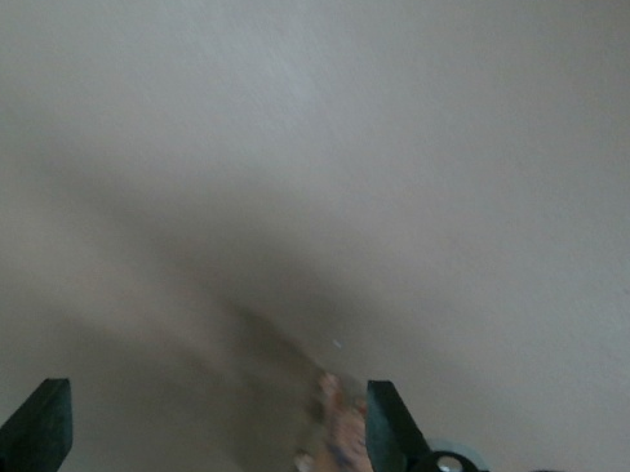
how far forward must the claw go to be level with the lion at (x=341, y=450)
A rough figure will do. Answer: ~8cm
am I lined up on the lion at (x=341, y=450) to within 3.9cm Answer: no
